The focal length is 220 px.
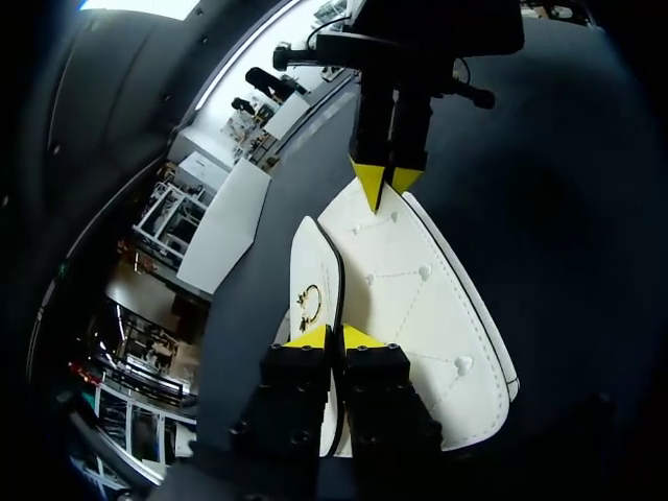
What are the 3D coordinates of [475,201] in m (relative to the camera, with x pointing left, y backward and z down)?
(-0.116, -0.152, -0.039)

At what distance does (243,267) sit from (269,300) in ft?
0.728

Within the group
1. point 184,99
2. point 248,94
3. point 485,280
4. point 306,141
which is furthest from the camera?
point 248,94

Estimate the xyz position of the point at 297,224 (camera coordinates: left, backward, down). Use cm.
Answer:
(6.3, -38.7, -4.3)

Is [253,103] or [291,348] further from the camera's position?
[253,103]

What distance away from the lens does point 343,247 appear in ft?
0.565

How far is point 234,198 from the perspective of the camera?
0.574 m

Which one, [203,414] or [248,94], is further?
[248,94]

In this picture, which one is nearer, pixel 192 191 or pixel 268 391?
pixel 268 391

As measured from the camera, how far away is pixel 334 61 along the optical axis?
0.095m

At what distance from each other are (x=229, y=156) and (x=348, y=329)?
6.161 metres

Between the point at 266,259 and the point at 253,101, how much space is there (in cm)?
555.9

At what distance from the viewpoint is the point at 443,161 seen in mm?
198

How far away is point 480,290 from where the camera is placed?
0.399 feet

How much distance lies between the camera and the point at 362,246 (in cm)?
15.6

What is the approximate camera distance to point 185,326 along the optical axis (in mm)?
3227

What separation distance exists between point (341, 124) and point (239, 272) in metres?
0.464

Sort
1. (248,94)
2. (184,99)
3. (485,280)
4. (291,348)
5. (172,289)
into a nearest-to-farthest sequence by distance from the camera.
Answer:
(291,348) < (485,280) < (172,289) < (184,99) < (248,94)

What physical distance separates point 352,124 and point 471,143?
1.132ft

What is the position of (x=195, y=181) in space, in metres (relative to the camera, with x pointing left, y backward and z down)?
(2.990, -3.961, -1.474)

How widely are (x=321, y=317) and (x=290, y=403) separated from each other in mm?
77

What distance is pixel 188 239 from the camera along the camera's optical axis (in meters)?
3.007

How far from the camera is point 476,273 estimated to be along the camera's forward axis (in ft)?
0.423
